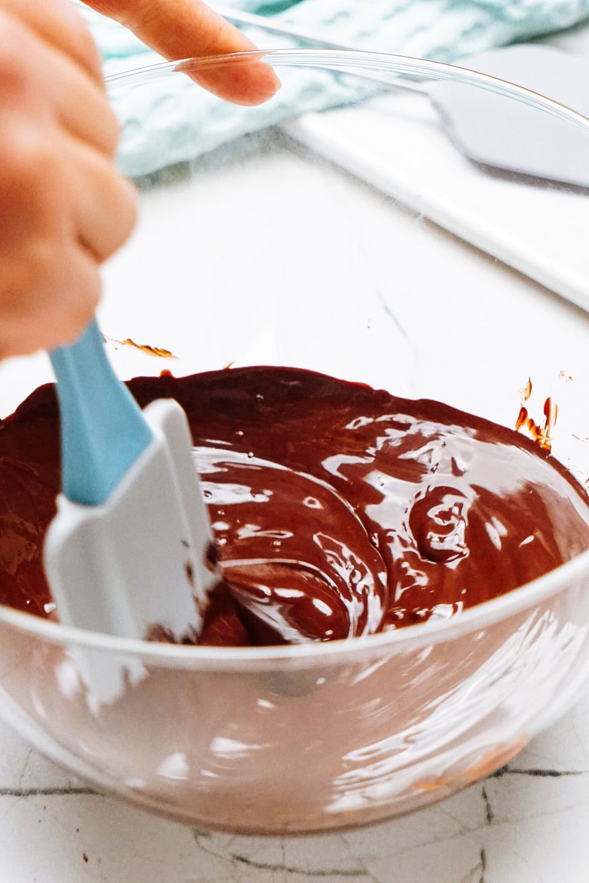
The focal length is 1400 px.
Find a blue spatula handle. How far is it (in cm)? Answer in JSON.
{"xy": [94, 420], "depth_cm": 49.6}
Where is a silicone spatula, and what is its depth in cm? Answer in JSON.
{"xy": [123, 505], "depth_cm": 50.5}
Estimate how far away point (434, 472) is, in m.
0.64
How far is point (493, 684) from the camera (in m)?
0.47
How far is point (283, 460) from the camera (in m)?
0.66
